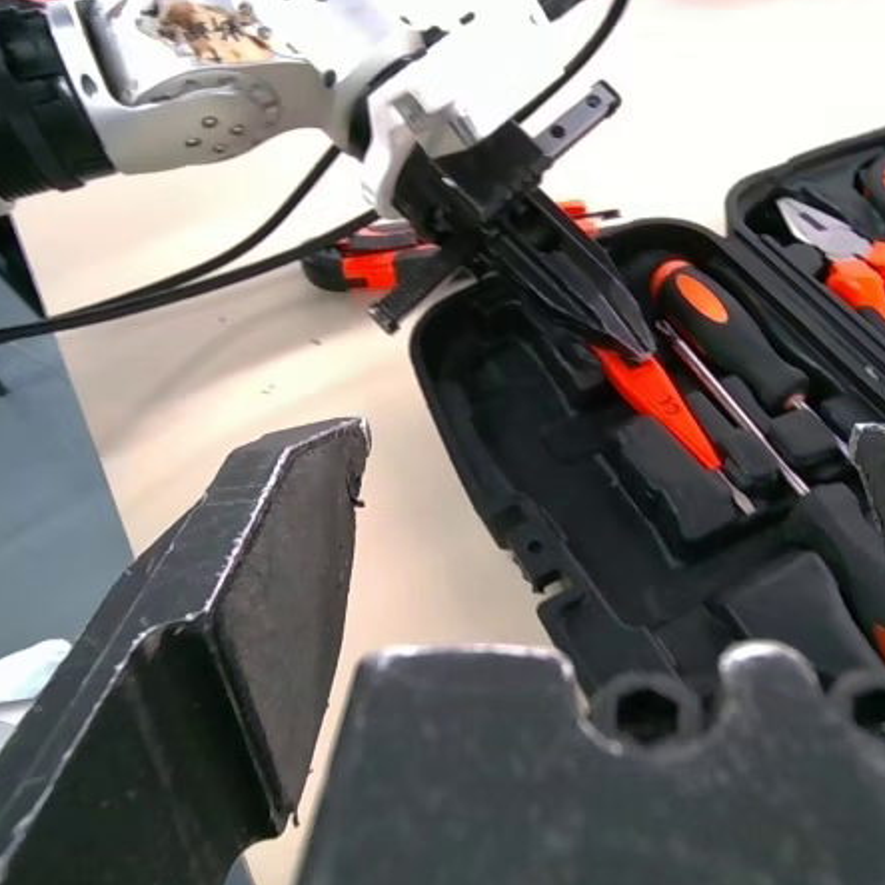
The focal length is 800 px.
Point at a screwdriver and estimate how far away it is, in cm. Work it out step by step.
Location: (700, 306)
Opposite edges: (720, 364), (758, 326)
Size in pixels = √((758 − 720)² + (364 − 326)²) = 54 px
True size ≈ 2.1 cm
Distance from the camera = focal length × true size ÷ size in pixels = 800 × 2.1 ÷ 54 = 31.1 cm
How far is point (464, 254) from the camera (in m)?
0.284
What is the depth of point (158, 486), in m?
0.300
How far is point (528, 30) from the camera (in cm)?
23.8
